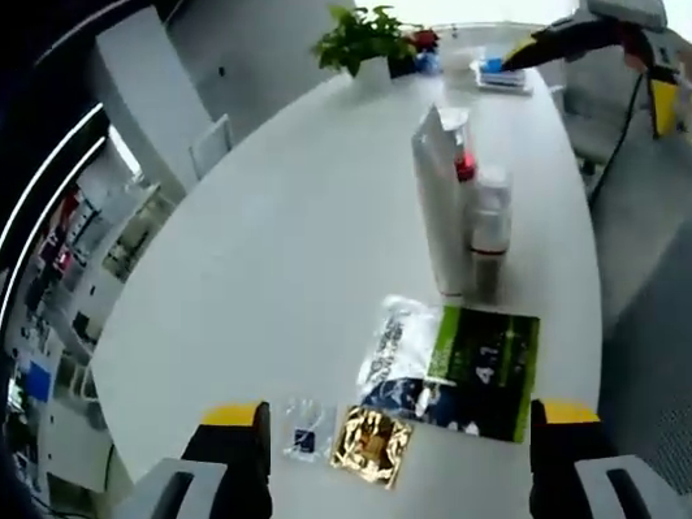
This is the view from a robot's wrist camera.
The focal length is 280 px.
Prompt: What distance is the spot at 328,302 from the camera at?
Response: 324 millimeters

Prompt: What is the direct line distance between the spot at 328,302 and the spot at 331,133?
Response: 543 millimeters

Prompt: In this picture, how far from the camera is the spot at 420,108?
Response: 619 millimeters

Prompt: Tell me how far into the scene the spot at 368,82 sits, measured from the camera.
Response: 858 millimeters

